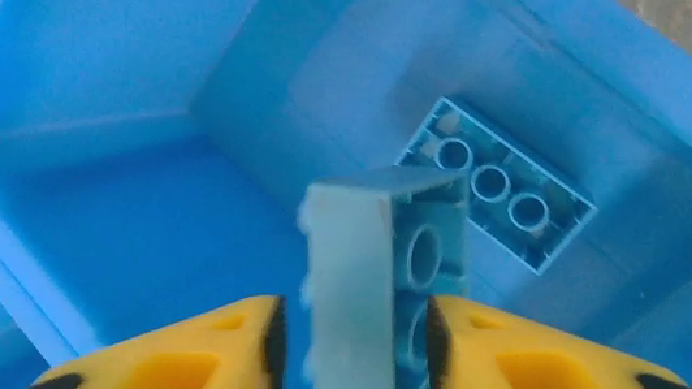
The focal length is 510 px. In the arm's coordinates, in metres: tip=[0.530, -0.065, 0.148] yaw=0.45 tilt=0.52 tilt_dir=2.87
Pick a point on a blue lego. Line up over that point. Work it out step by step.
Blue lego: pixel (527, 208)
Going straight down, the gripper lands at: (357, 318)
Offset right in the picture: about 0.022 m
Offset up in the picture: about -0.004 m
Picture right, in the arm's axes = (cos(yaw), sin(yaw)) = (cos(0.45), sin(0.45)) = (0.900, 0.435)
Picture up, in the arm's axes = (-sin(yaw), cos(yaw)) = (-0.435, 0.900)
Move = offset right * picture right + offset up * picture up = 0.022 * (0.900, 0.435) + (-0.004) * (-0.435, 0.900) = (0.022, 0.006) m
New position = tip + move = (0.530, -0.065) + (0.022, 0.006) = (0.552, -0.059) m
Distance to move = sqrt(0.022^2 + 0.006^2) = 0.023 m
Already lined up (within 0.02 m)? 0.023 >= 0.02, so no
